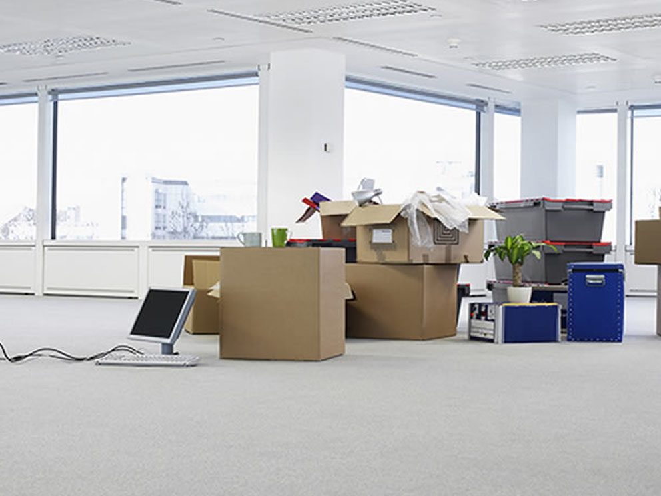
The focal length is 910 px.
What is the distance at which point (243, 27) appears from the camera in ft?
24.3

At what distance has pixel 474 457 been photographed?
7.78 feet

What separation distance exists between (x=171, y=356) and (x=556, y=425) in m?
1.95

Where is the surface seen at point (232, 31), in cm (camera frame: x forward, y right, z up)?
(753, -81, 179)

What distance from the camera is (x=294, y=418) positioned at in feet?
9.43

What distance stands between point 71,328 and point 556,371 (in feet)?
10.9

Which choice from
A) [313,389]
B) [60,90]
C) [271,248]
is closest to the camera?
[313,389]

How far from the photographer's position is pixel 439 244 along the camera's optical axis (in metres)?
5.42

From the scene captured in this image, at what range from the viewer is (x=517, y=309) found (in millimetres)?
5254

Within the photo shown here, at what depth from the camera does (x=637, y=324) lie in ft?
21.8

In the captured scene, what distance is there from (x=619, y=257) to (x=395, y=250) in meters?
6.12

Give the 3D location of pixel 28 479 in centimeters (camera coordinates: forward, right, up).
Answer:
(212, -70, -54)

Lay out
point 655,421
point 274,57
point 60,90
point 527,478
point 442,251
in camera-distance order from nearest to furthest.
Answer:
point 527,478 → point 655,421 → point 442,251 → point 274,57 → point 60,90

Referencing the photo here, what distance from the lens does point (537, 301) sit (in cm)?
618

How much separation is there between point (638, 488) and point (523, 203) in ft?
15.8

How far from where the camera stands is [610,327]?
5285 mm

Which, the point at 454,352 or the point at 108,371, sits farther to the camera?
the point at 454,352

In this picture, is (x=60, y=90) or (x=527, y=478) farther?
(x=60, y=90)

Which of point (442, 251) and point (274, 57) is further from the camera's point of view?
point (274, 57)

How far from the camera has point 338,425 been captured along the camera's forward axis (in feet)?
9.05

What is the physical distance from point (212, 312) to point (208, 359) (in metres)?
1.32

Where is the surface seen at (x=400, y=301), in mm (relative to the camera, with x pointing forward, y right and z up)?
(5367, 410, -312)

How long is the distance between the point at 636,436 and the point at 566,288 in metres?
3.42
